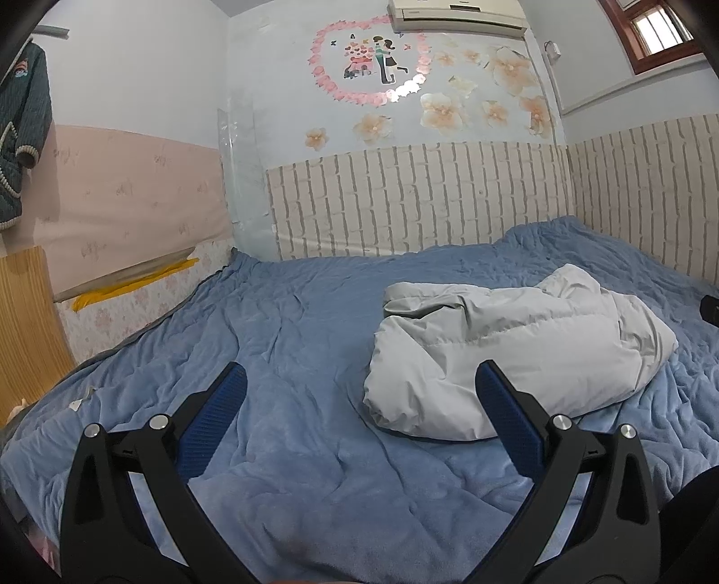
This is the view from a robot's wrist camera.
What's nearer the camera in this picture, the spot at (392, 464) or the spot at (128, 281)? the spot at (392, 464)
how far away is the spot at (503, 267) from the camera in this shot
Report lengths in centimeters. 98.5cm
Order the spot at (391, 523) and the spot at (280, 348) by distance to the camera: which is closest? the spot at (391, 523)
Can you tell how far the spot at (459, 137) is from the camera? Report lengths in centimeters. 129.1cm
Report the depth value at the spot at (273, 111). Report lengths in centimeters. 135.2cm
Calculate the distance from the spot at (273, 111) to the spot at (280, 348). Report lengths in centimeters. 146.2cm
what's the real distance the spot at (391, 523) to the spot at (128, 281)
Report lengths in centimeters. 106.4cm
